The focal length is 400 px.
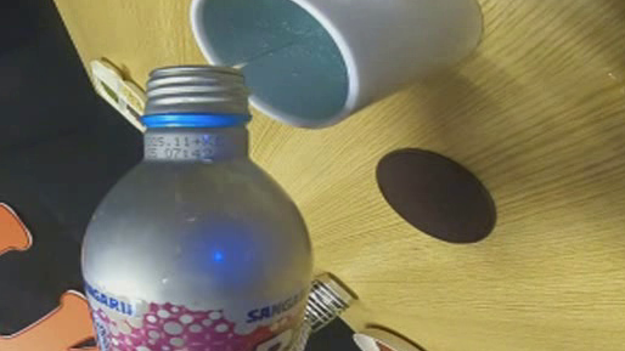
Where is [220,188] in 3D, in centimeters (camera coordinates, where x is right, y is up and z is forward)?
(-2.1, -0.3, 9.0)

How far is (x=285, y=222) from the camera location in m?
0.097

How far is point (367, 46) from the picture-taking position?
0.098 meters

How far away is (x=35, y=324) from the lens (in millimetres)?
495

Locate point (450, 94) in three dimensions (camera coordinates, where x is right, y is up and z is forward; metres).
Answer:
(0.064, 0.042, 0.169)

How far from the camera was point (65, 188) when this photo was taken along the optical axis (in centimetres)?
56.0

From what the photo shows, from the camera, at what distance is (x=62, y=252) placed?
1.778 feet

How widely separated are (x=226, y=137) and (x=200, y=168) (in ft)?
0.037

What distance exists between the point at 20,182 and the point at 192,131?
62.0cm

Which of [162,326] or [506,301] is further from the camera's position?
[506,301]

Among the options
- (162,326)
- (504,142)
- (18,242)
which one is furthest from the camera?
(18,242)

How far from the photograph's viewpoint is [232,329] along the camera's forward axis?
0.276 ft

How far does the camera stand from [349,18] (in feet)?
0.309

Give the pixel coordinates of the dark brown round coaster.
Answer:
[435, 196]

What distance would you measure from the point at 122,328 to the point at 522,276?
208 mm

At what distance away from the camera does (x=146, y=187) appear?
0.286 ft

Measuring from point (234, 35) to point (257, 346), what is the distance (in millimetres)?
111

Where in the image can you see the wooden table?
(613, 286)

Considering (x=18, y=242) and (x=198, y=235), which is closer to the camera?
(x=198, y=235)
